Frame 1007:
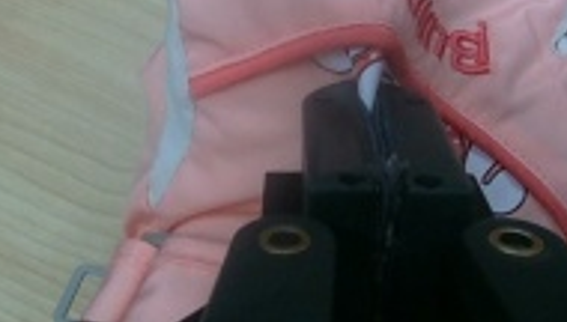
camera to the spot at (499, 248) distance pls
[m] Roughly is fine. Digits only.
0.07
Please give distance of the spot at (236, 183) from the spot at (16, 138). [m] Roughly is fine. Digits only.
0.18
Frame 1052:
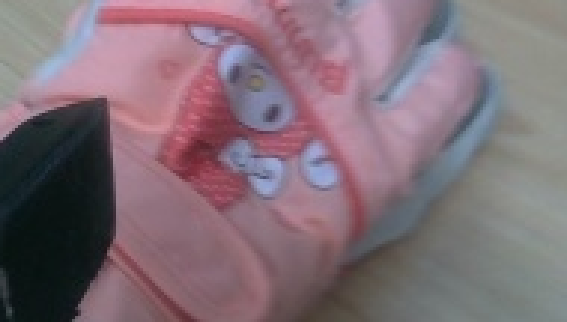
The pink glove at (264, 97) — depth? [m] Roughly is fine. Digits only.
0.15
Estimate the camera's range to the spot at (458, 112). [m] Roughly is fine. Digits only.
0.19
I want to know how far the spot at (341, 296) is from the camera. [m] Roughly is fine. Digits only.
0.21
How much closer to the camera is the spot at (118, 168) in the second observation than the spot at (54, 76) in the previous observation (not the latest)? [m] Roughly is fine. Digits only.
0.16
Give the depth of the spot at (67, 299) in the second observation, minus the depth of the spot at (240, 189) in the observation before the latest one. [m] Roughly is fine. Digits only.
-0.04
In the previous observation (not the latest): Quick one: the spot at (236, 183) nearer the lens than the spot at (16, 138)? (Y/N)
Y.
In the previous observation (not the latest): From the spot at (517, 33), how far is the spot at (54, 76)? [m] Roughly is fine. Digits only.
0.21
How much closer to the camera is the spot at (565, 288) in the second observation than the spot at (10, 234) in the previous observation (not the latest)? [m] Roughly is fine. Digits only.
0.05
